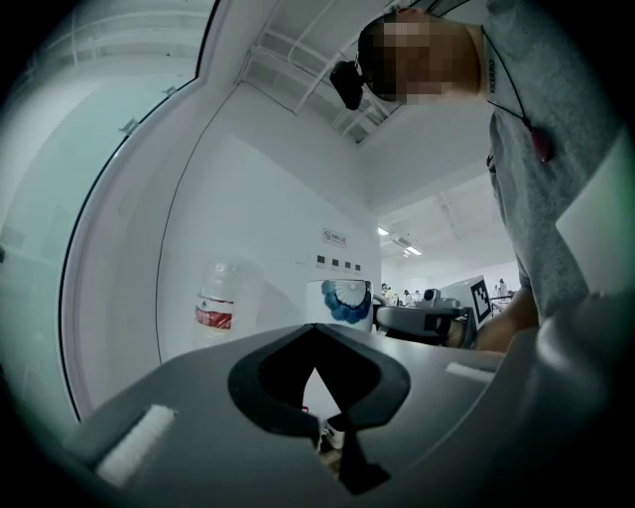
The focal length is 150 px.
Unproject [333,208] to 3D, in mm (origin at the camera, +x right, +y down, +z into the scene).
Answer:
(144, -379, 1224)

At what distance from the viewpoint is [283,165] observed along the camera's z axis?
3.232ft

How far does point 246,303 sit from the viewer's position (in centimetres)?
53.9

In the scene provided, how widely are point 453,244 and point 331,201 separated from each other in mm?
5803

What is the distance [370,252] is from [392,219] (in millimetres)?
3189

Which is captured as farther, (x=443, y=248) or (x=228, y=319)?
(x=443, y=248)

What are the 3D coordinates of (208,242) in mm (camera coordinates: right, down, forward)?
(-539, -56, 655)

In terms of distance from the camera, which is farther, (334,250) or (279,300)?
(334,250)

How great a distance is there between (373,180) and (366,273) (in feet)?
3.908

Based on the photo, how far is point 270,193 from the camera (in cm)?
89.7

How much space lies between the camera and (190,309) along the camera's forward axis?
1.823ft

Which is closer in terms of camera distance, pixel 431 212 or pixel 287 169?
pixel 287 169

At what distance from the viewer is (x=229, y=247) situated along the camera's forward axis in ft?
2.342

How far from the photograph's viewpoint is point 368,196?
162.3 centimetres

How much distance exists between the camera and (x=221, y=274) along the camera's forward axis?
1.568 ft

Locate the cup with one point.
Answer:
(339, 304)

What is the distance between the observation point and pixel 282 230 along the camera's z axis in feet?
2.989

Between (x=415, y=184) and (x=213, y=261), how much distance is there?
1.802m
